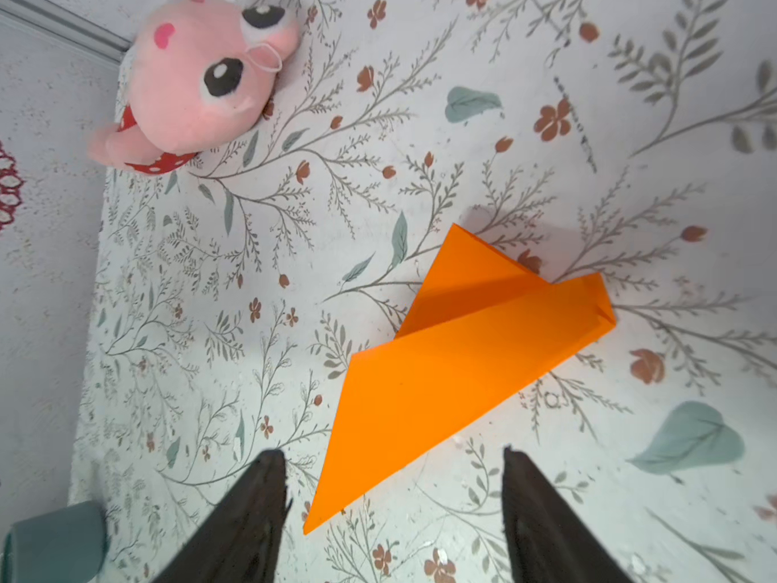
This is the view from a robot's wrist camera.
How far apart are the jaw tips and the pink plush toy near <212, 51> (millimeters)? 264 mm
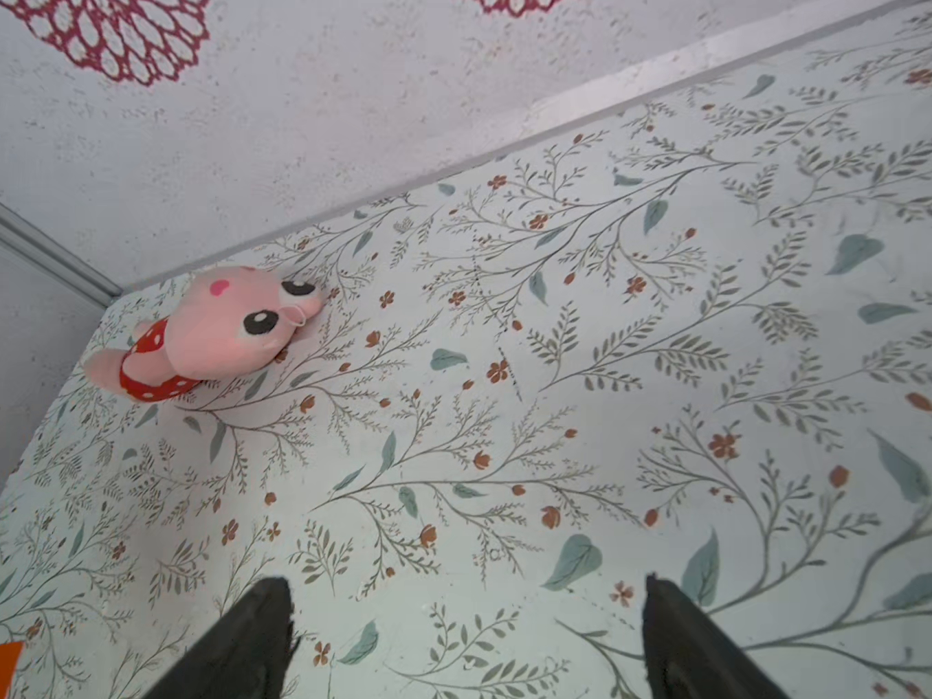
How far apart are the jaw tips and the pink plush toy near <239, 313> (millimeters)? 351 mm
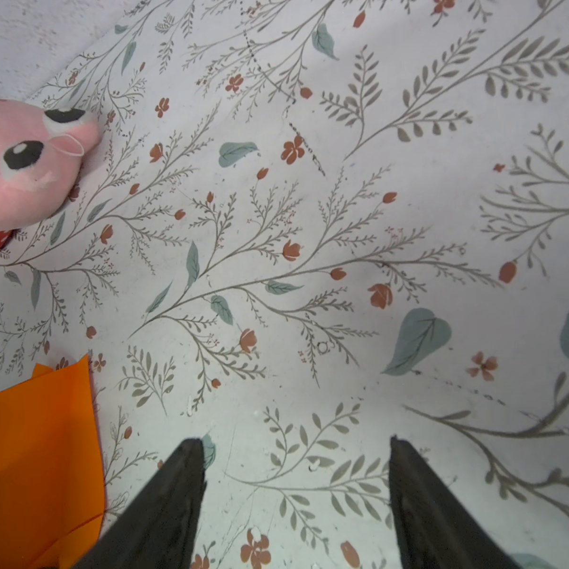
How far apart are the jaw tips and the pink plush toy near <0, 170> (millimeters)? 286 mm
